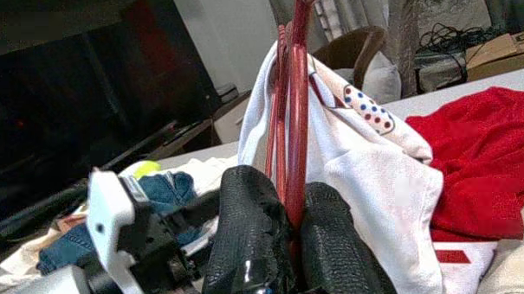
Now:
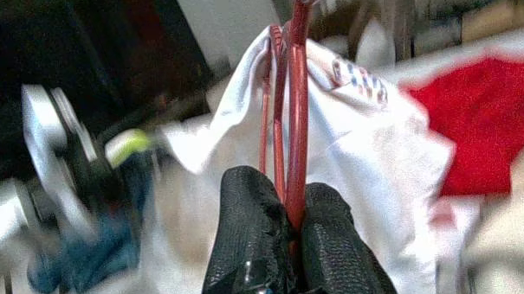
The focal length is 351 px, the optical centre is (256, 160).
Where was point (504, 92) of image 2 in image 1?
[511, 128]
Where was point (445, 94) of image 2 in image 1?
[452, 128]
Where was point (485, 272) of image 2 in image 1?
out of view
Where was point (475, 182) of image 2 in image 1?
[486, 219]
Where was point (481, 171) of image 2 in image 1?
[491, 208]
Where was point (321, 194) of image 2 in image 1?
on the gripper
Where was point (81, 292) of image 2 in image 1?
out of view
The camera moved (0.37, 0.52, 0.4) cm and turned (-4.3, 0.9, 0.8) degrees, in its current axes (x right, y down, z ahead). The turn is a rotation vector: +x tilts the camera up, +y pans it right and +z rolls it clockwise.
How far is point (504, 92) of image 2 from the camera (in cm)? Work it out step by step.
Match in image 1: (511, 128)
Lens distortion: small
With the camera's turn undone = (511, 128) rotated by (4.3, -0.9, -0.8) degrees = (505, 98)
Shift in y = 98 − 92 = 6 px, too small to triangulate
Depth ≈ 34.3 cm
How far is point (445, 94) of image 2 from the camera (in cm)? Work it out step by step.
Match in image 1: (452, 128)
Lens distortion: small
With the camera's turn undone = (452, 128) rotated by (4.3, -0.9, -0.8) degrees = (446, 99)
Shift in y = 99 − 94 = 5 px, too small to triangulate
Depth ≈ 48.3 cm
